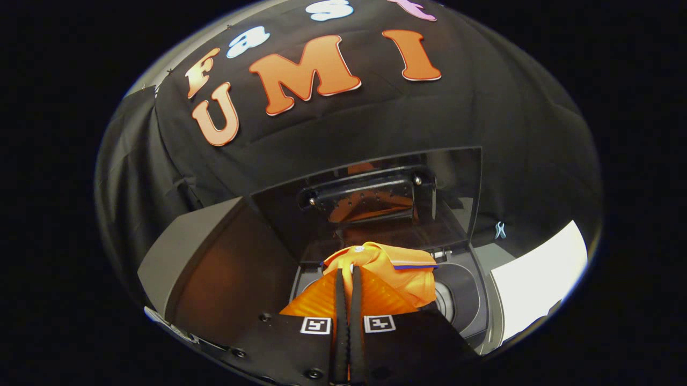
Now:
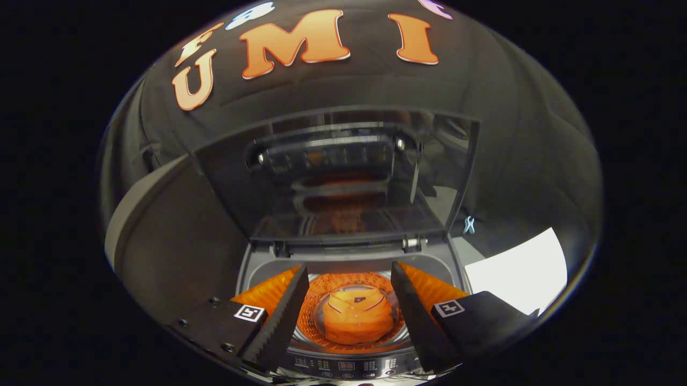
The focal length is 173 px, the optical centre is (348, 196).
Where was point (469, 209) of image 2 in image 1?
[498, 215]
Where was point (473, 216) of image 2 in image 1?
[503, 221]
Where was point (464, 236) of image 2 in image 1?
[496, 241]
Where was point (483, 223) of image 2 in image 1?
[513, 226]
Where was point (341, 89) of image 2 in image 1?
[361, 119]
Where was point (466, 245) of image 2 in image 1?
[496, 249]
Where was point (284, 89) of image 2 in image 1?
[309, 124]
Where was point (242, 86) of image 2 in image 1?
[268, 121]
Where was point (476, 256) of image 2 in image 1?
[506, 258]
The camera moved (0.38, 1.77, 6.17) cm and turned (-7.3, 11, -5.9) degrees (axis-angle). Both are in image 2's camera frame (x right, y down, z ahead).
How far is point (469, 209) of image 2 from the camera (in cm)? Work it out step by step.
Match in image 1: (498, 215)
Lens distortion: too large to triangulate
Estimated depth ~ 95.6 cm
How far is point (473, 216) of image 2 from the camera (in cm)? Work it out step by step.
Match in image 1: (503, 221)
Lens distortion: too large to triangulate
Estimated depth ~ 101.5 cm
